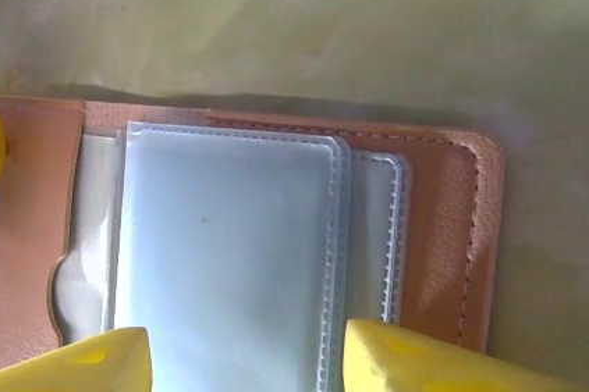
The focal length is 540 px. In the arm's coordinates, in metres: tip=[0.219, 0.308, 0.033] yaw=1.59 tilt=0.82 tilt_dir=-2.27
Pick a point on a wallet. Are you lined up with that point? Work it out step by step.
Wallet: at (4, 324)
Going straight down, the gripper lands at: (293, 329)
Error right in the picture: about -0.099 m
Error up in the picture: about -0.013 m
Picture right, in the arm's axes = (cos(yaw), sin(yaw)) = (cos(1.59), sin(1.59)) = (-0.019, 1.000)
Picture up, in the arm's axes = (-sin(yaw), cos(yaw)) = (-1.000, -0.019)
Move = error right * picture right + error up * picture up = -0.099 * (-0.019, 1.000) + (-0.013) * (-1.000, -0.019) = (0.015, -0.099) m
New position = tip + move = (0.219, 0.308) + (0.015, -0.099) = (0.234, 0.209) m
Distance to move = sqrt(0.015^2 + (-0.099)^2) = 0.100 m
Lined up (within 0.02 m)? 0.100 >= 0.02, so no
